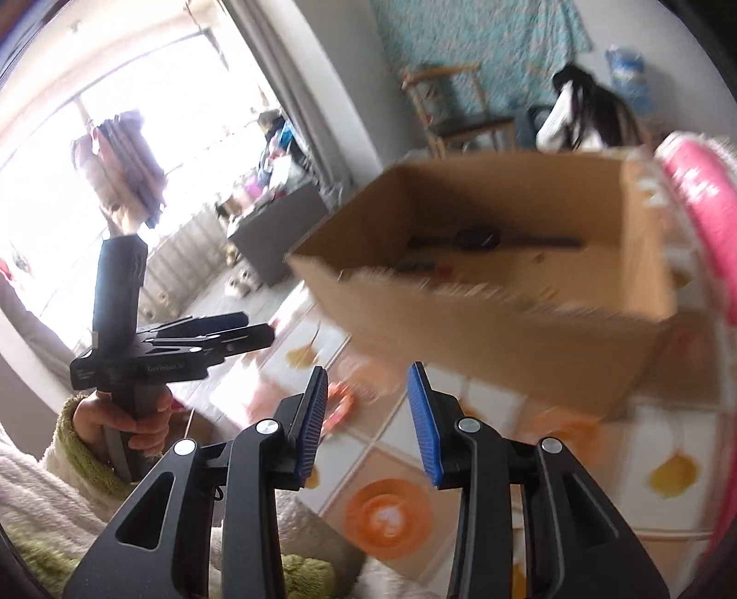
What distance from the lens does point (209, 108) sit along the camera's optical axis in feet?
5.657

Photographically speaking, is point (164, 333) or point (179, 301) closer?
point (164, 333)

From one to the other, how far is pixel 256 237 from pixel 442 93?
4.865ft

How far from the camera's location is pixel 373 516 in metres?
0.166

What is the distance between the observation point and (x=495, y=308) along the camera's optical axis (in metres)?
0.131

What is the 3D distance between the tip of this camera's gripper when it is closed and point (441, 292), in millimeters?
62

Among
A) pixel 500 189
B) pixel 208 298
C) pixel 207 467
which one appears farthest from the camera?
pixel 208 298

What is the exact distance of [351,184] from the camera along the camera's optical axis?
180.4 cm

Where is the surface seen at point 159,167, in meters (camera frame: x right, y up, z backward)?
(-1.320, 0.879, -1.293)

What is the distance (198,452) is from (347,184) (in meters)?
1.929

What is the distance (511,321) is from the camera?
0.130 m

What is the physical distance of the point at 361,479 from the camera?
19.2 centimetres

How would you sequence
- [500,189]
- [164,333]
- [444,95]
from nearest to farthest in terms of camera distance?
1. [164,333]
2. [500,189]
3. [444,95]

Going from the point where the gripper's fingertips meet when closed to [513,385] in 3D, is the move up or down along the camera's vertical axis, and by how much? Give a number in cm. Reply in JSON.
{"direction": "down", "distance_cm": 2.1}

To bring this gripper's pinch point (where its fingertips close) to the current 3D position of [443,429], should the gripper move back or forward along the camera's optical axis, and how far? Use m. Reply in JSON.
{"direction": "back", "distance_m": 0.053}

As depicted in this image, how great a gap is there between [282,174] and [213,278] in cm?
129.3

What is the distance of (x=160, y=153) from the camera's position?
1.594m

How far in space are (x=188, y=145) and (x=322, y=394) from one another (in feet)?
8.556

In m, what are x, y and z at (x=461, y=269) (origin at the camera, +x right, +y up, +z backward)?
(0.111, 0.041, -0.313)

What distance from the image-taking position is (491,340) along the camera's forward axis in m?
0.153

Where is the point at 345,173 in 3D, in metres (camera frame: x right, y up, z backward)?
(-0.132, 0.880, -1.751)

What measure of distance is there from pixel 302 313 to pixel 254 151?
253.7cm

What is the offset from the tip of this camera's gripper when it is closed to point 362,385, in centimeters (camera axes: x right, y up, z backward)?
(-0.4, -4.0, -13.3)

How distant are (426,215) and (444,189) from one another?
2.14 inches

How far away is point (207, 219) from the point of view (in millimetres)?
2134

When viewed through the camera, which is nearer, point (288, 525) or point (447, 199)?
point (288, 525)

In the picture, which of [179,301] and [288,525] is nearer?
[288,525]
